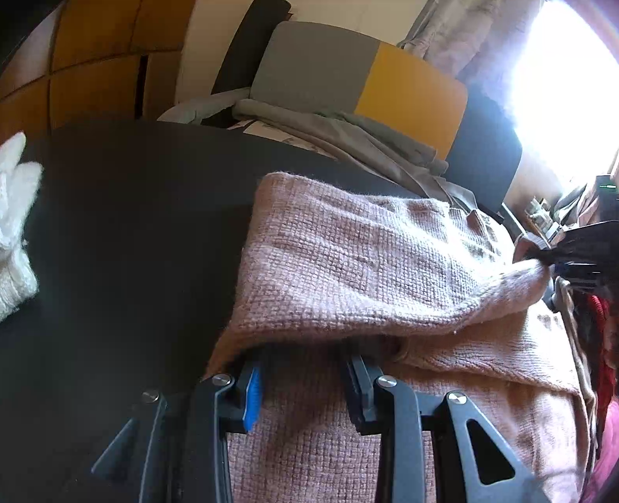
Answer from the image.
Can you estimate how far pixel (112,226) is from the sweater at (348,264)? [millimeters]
about 178 mm
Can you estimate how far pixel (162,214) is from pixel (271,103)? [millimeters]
about 686 mm
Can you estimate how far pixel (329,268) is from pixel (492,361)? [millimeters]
about 137 mm
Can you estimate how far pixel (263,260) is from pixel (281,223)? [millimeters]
about 32 mm
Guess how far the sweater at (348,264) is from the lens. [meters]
about 0.125 m
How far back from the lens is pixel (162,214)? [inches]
about 6.6 in
